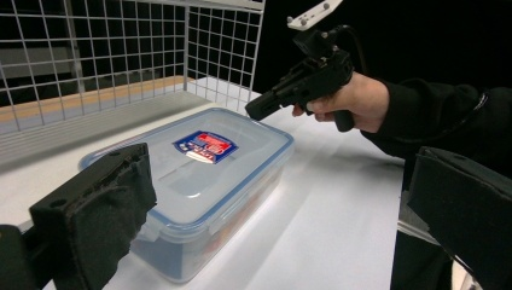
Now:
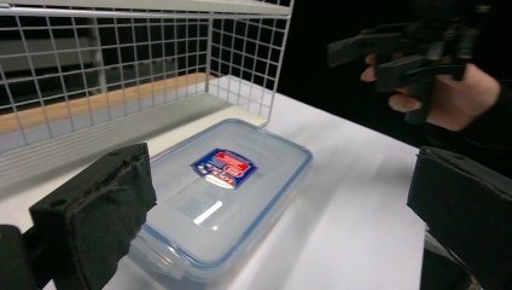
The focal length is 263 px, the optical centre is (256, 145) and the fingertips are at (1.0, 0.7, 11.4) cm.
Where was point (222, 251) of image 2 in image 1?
[199, 215]
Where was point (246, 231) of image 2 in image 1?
[224, 199]
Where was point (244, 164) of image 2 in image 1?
[225, 144]
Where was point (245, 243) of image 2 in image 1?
[222, 209]
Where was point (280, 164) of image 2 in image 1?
[262, 145]
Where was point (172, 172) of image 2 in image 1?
[153, 148]
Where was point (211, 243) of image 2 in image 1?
[188, 208]
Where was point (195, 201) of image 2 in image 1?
[174, 172]
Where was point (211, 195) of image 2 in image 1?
[191, 168]
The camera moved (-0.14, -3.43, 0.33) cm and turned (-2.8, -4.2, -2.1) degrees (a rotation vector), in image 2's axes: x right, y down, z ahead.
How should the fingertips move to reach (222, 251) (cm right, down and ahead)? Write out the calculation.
Match in image 1: (199, 215)
Lens distortion: small
Without the rotation = (199, 215) rotated by (2.8, 4.2, 2.1) degrees = (217, 199)
Shift in y = 199 - 251 = -52 px
Pixels from centre = 199 - 145 = 54 px
Depth = (focal length * move down - pixels from centre * move ahead) / shift = (263 * (-3.43) - 54 * 0.33) / (-52) = (-902.09 - 17.82) / (-52) = -919.91 / (-52) = 17.7 cm
Right of the camera = (x - centre x) * depth / focal length = (222 - 256) * 17.7 / 263 = -2.3 cm
Down from the camera = (y - centre y) * depth / focal length = (251 - 145) * 17.7 / 263 = 7.1 cm
From the fingertips = (right, down, depth) - fingertips = (-2.3, 7.1, 17.7) - (1.0, 0.7, 11.4) = (-3.3, 6.4, 6.3) cm
Would closing now pinch that exact spot? no
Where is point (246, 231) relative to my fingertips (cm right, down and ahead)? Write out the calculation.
Match in image 1: (224, 199)
Lens distortion: small
Without the rotation = (224, 199) rotated by (2.8, 4.2, 2.1) degrees = (242, 185)
Shift in y = 185 - 231 = -46 px
Pixels from centre = 185 - 145 = 40 px
Depth = (focal length * move down - pixels from centre * move ahead) / shift = (263 * (-3.43) - 40 * 0.33) / (-46) = (-902.09 - 13.2) / (-46) = -915.29 / (-46) = 19.9 cm
Right of the camera = (x - centre x) * depth / focal length = (246 - 256) * 19.9 / 263 = -0.8 cm
Down from the camera = (y - centre y) * depth / focal length = (231 - 145) * 19.9 / 263 = 6.5 cm
From the fingertips = (right, down, depth) - fingertips = (-0.8, 6.5, 19.9) - (1.0, 0.7, 11.4) = (-1.8, 5.8, 8.5) cm
Would closing now pinch that exact spot? no
